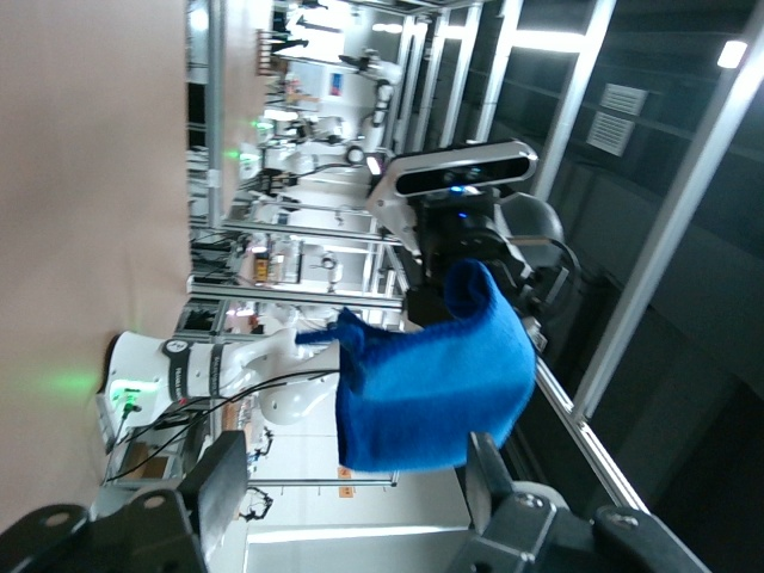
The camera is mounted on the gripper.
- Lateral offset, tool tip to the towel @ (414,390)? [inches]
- Maybe 1.0 in to the right.
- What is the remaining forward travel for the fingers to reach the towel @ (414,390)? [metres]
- That'd be 0.069 m.
